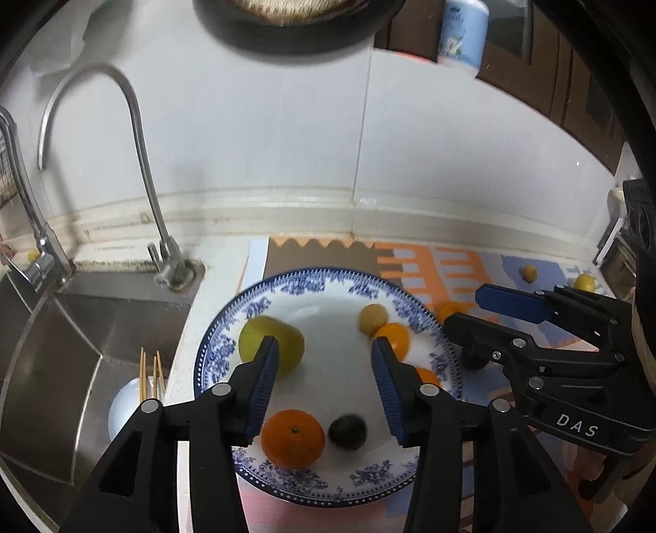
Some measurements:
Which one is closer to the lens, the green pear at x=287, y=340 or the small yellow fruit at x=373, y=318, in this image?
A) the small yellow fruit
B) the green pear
B
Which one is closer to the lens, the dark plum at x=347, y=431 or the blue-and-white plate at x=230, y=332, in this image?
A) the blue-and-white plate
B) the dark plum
B
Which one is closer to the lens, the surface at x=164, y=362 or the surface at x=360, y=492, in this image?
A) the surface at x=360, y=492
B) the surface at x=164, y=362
A
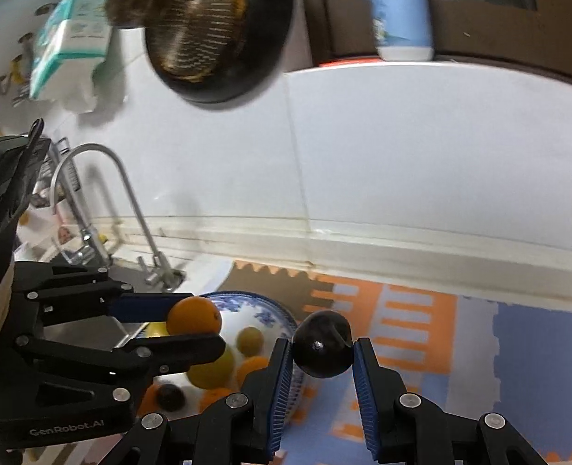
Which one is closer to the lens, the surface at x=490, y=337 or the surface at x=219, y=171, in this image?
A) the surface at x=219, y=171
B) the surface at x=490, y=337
B
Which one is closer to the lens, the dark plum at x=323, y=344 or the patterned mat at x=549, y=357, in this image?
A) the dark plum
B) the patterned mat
A
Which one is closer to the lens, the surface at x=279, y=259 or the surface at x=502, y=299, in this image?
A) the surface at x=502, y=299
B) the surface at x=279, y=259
A
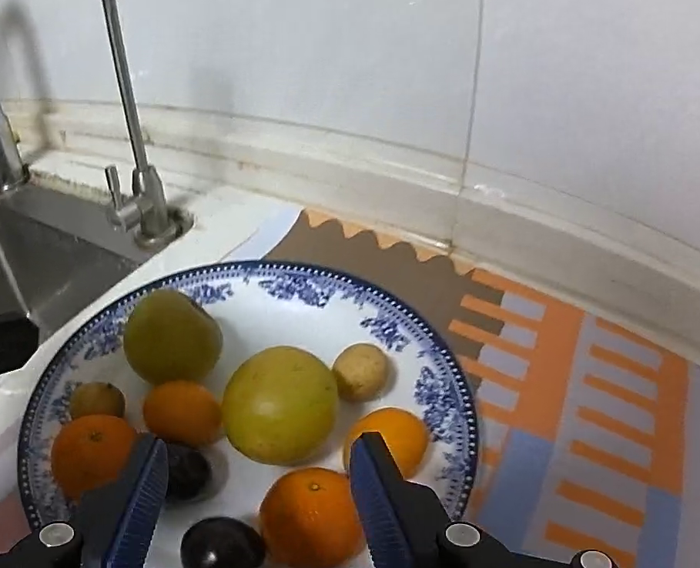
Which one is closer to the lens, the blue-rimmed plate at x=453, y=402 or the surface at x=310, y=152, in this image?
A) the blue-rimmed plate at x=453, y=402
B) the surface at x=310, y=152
A
